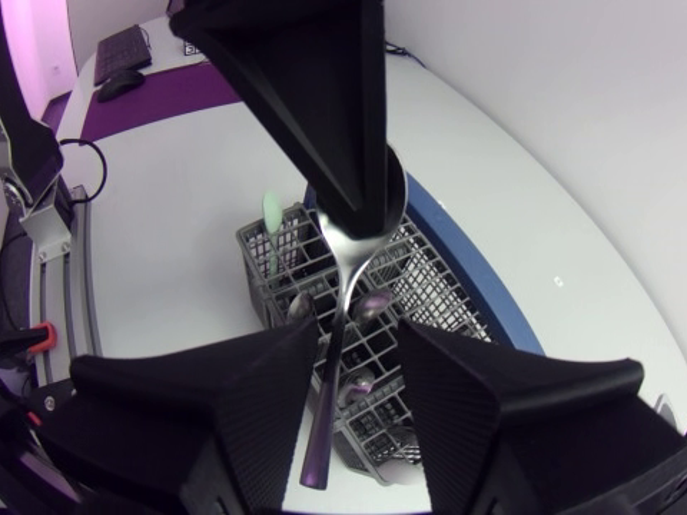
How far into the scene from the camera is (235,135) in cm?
50.3

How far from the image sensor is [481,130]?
670 millimetres

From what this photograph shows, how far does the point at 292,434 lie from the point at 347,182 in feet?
0.318

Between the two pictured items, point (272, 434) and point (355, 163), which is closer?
point (272, 434)

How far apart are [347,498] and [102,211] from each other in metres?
0.472

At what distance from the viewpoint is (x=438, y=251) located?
152 mm

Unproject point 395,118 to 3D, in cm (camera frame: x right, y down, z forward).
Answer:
(10.5, -28.6, 61.9)

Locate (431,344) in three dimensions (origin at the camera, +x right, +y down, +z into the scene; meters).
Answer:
(0.020, 0.020, 0.072)

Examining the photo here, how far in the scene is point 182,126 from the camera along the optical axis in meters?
0.499

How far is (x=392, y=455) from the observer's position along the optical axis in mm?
164

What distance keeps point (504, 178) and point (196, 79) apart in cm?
69.8

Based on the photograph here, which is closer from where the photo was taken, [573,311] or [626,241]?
[573,311]

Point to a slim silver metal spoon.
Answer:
(334, 375)

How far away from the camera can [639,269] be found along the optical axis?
0.497m

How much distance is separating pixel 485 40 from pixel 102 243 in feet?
3.000

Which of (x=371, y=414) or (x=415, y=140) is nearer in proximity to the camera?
(x=371, y=414)

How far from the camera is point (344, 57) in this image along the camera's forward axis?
10.6 cm

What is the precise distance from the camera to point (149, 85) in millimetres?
572
